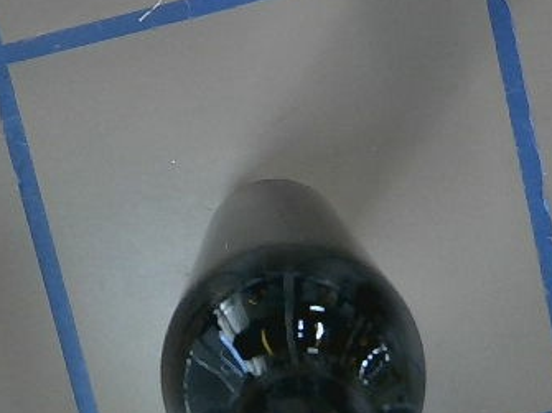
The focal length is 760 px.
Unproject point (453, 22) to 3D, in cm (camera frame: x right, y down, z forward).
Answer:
(8.4, -8.7, 35.9)

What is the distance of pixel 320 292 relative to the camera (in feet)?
0.667

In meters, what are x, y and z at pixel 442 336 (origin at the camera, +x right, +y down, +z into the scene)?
(0.082, 0.064, 0.382)

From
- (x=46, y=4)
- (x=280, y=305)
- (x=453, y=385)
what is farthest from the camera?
(x=453, y=385)

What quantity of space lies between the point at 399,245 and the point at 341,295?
0.578 feet

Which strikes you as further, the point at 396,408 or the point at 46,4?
the point at 46,4

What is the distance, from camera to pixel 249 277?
0.207m

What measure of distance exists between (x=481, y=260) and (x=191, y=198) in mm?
145

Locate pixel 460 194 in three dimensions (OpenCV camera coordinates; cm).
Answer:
(8.9, -0.6, 37.1)

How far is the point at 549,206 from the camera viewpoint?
371 millimetres

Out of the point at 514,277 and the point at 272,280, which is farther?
the point at 514,277

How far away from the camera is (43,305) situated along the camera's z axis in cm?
38.6

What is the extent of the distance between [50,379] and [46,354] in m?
0.013

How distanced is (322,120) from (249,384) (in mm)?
204

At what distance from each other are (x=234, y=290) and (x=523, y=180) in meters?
0.212

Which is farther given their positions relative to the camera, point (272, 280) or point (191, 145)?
point (191, 145)

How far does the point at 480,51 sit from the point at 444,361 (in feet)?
0.501

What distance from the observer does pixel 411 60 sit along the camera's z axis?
362 millimetres

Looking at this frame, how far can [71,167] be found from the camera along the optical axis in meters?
0.374

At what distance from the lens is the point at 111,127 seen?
14.60 inches

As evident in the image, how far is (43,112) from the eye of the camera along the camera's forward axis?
1.216ft

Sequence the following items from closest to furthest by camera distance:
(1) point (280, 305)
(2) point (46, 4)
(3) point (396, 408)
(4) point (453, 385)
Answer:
1. (3) point (396, 408)
2. (1) point (280, 305)
3. (2) point (46, 4)
4. (4) point (453, 385)

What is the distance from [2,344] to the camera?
0.389 metres
